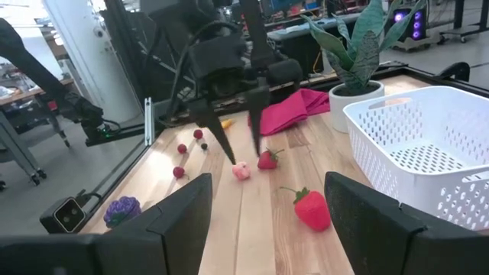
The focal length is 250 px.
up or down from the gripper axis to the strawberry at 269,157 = down
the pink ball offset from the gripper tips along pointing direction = 27 cm
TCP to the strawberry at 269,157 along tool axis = 29 cm
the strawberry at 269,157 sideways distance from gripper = right by 3 cm
